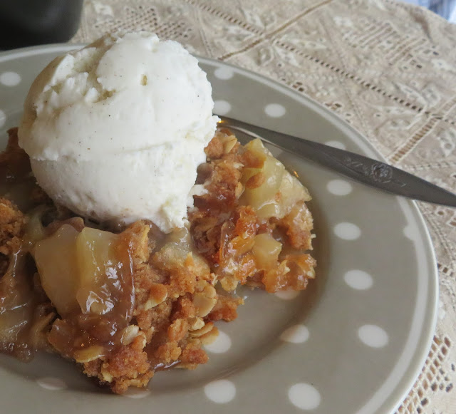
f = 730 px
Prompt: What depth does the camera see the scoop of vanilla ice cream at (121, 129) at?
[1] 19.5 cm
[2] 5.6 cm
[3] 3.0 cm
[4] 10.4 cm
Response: 1

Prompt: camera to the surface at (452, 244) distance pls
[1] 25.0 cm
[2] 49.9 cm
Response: 1

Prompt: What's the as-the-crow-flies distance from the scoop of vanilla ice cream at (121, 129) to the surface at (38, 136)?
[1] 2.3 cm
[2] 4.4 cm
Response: 1

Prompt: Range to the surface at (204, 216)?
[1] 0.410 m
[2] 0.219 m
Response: 2

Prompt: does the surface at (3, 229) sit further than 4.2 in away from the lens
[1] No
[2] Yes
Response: 2

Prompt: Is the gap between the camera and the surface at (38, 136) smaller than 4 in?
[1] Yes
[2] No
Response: 2

